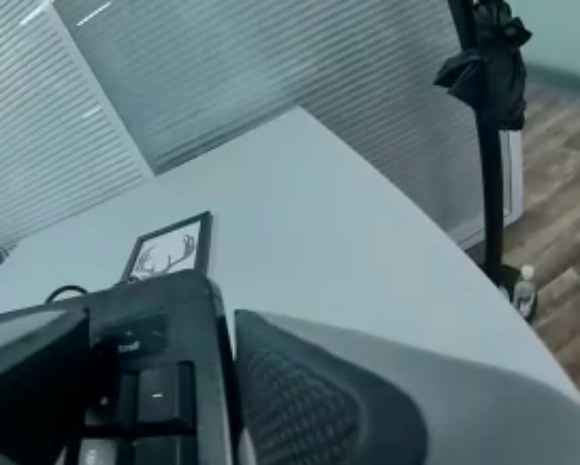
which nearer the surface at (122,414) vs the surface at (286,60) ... surface at (122,414)
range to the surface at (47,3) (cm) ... 48.5
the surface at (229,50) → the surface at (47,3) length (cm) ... 48.8
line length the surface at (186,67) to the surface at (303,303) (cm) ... 64.4
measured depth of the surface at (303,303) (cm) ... 34.2
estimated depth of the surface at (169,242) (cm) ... 50.7
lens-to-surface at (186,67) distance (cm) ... 69.4
